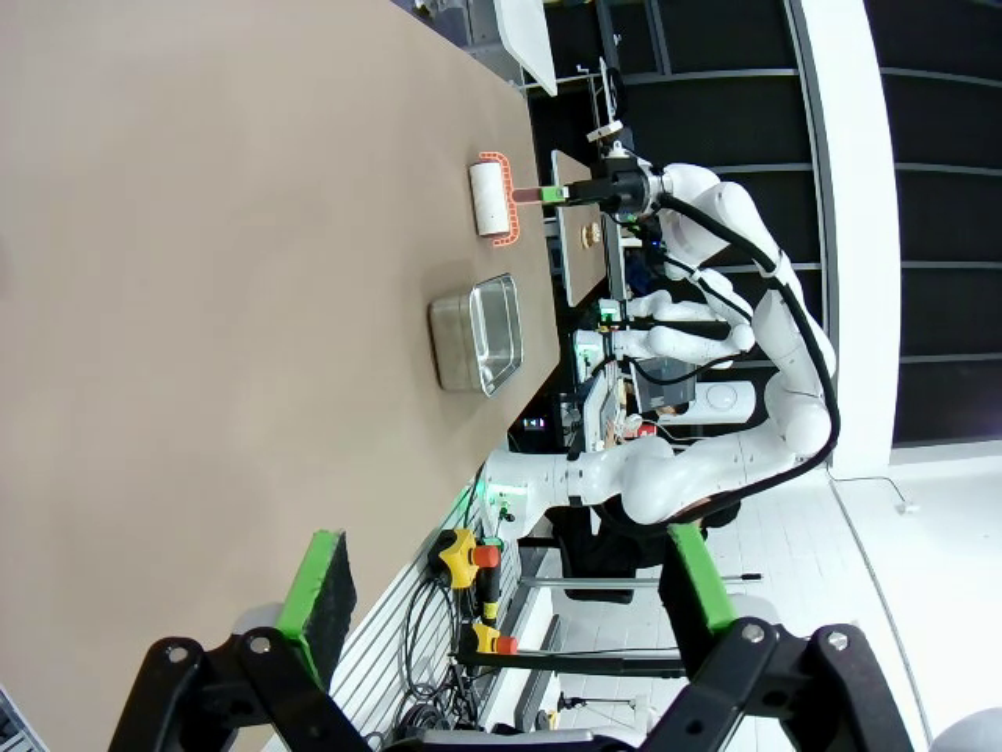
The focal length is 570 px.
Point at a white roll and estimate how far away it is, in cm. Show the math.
Position in the image: (486, 173)
Opposite edges: (484, 161), (494, 236)
Apparent size = √((494 - 484)² + (236 - 161)²) = 76 px
Actual size ≈ 10.9 cm
Distance from the camera = focal length · actual size / apparent size = 570 · 10.9 / 76 = 81.8 cm
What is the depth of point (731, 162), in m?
4.08
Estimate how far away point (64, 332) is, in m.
0.22
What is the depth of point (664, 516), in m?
1.06
